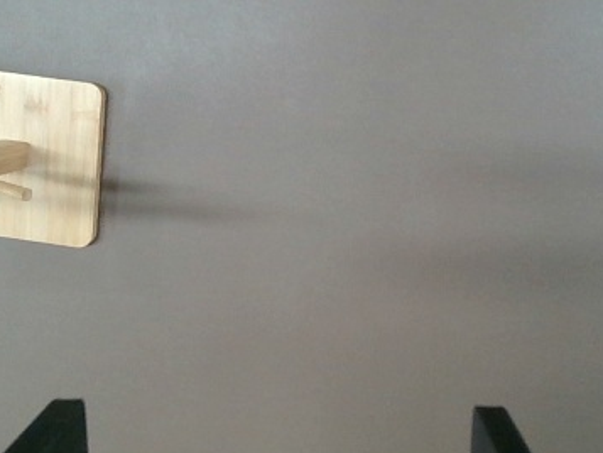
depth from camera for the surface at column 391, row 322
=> From the viewpoint of this photo, the surface at column 391, row 322 is 65.2 centimeters away.
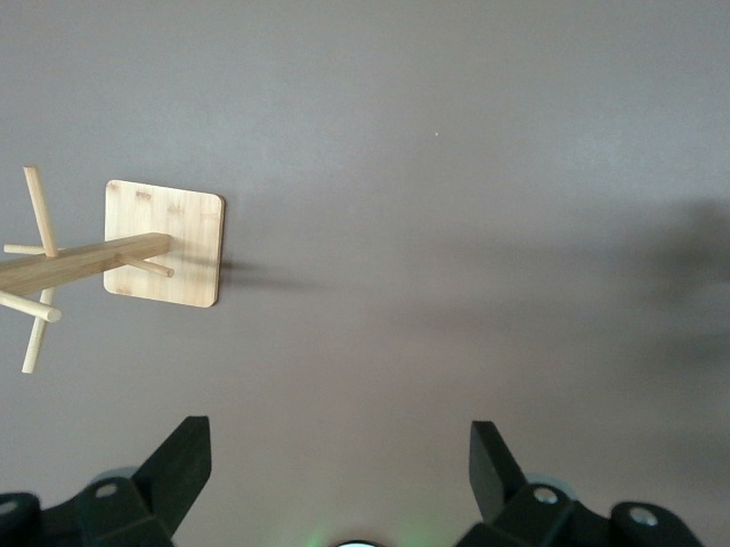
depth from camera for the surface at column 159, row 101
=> From the viewpoint of this photo, the surface at column 159, row 101 is 58.3 centimeters away.
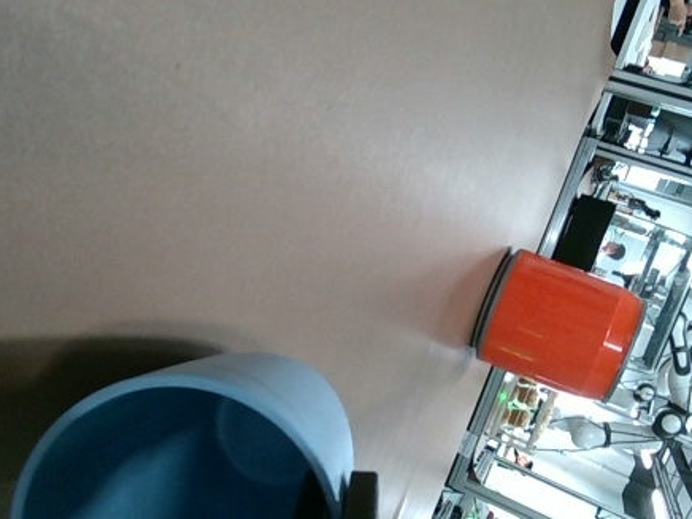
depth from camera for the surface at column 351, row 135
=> From the viewpoint of this photo, the surface at column 351, row 135 is 26.6 centimeters away.
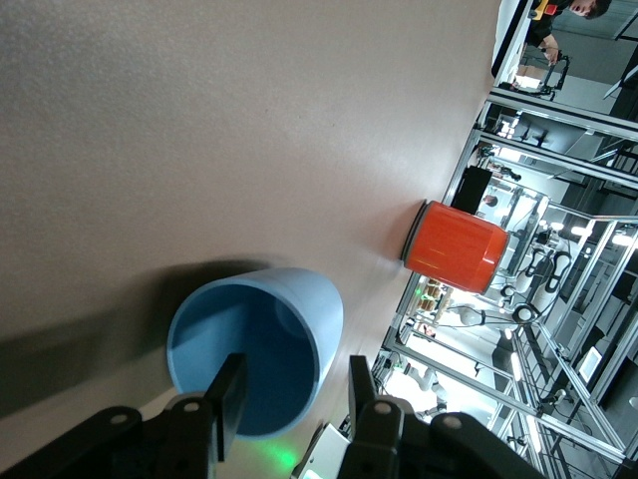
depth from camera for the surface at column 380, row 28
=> From the viewpoint of this photo, the surface at column 380, row 28 is 27.8 centimeters away.
